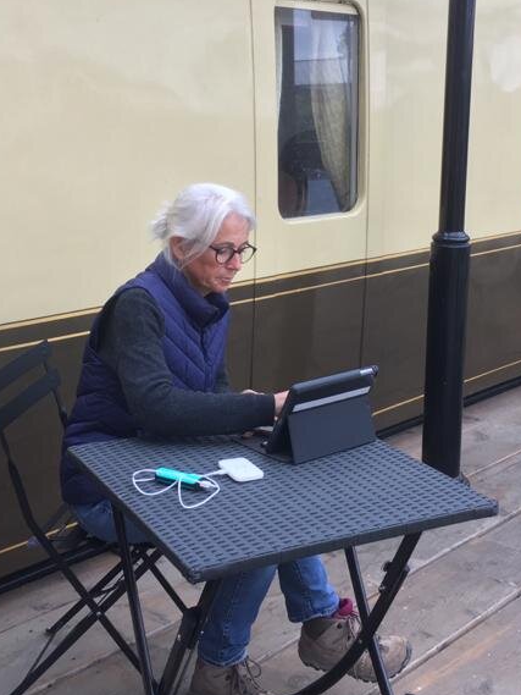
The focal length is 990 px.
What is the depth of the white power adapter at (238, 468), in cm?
230.9
